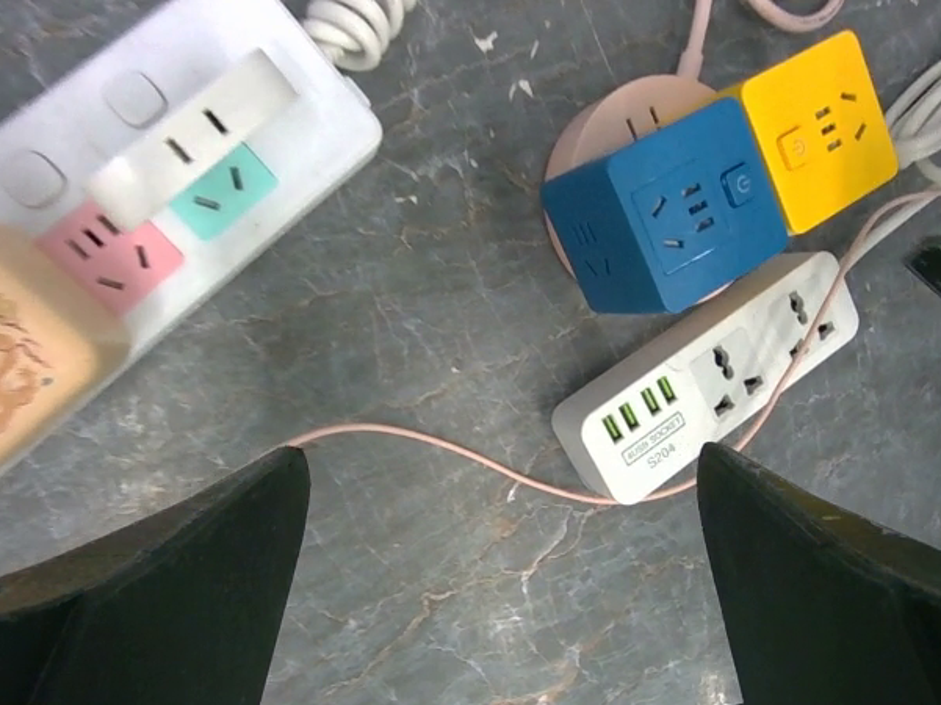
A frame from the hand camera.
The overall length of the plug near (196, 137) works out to 62 millimetres.
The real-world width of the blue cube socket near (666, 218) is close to 78 millimetres.
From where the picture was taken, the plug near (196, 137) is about 181 millimetres away.
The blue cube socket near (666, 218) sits 229 millimetres from the camera.
